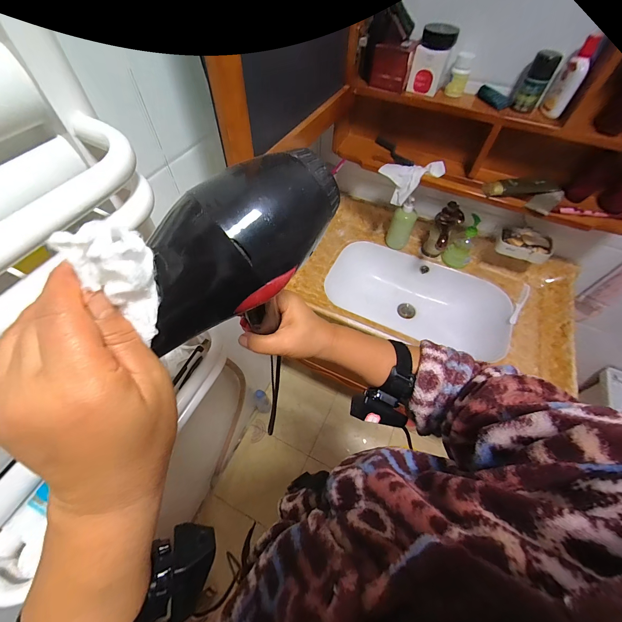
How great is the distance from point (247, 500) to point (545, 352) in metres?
1.255

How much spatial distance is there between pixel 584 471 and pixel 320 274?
2.651 feet

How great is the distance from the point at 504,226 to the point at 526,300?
23.8cm

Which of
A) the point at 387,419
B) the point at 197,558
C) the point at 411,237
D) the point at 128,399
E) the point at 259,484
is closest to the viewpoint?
the point at 128,399

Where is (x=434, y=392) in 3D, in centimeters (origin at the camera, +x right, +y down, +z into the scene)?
(14.4, 9.6, 34.0)

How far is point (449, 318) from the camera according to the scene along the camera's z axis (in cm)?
101.3

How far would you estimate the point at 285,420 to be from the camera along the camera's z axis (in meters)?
1.416

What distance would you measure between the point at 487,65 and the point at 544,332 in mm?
697

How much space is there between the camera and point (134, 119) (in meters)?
0.390

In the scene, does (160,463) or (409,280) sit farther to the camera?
(409,280)

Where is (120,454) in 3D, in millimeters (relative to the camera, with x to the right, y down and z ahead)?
(-92, 70, 141)

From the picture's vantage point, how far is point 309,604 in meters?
0.188

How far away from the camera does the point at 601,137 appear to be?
2.208 feet

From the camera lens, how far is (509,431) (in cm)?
22.2

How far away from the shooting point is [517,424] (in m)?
0.218

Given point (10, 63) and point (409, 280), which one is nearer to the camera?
point (10, 63)

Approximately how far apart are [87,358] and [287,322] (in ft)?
0.650

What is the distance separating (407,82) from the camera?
0.697m

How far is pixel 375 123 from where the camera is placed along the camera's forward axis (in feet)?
3.087

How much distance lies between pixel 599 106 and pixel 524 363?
608 millimetres

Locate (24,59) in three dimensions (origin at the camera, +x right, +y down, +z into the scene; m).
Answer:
(-0.216, -0.189, 0.219)

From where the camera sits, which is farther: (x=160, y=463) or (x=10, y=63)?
(x=10, y=63)

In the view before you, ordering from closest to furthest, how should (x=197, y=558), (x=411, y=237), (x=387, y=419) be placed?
(x=197, y=558)
(x=387, y=419)
(x=411, y=237)
